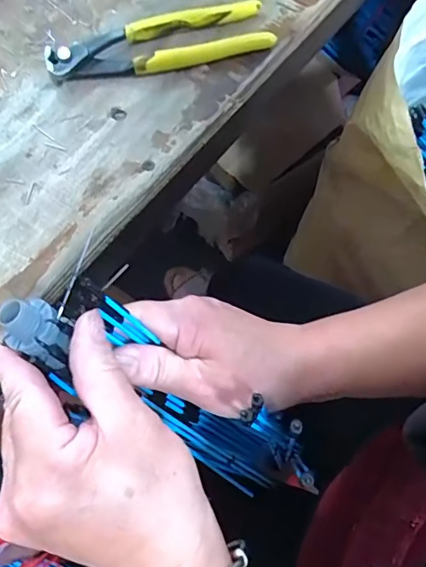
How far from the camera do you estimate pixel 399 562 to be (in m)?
0.233

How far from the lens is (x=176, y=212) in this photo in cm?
100.1

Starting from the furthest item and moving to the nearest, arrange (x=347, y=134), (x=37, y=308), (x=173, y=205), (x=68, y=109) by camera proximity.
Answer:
(x=173, y=205) > (x=347, y=134) > (x=68, y=109) > (x=37, y=308)

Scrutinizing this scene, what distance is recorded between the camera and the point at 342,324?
10.74 inches

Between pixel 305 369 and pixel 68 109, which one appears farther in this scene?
pixel 68 109

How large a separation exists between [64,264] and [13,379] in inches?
4.52

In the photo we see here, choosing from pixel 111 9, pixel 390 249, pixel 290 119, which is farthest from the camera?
pixel 290 119

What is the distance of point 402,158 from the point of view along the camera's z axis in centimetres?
41.5

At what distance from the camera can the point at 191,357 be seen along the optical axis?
0.808ft

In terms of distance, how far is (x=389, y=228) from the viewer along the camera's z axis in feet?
1.828

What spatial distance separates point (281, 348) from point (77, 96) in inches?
9.57

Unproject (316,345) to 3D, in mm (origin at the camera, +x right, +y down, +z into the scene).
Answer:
(54, 33, 257)

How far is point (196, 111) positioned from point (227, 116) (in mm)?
25

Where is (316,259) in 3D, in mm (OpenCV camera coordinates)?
(151, -35, 709)

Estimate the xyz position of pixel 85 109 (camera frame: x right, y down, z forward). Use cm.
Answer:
(-9.3, -12.6, 35.3)

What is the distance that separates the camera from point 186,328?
244 mm

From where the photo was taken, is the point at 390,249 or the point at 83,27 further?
the point at 390,249

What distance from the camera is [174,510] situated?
0.189m

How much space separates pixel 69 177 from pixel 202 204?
66.0 cm

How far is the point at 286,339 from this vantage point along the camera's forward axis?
0.846 feet

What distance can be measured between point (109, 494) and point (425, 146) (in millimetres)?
631

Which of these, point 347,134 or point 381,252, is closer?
point 347,134

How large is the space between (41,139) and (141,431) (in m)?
0.237
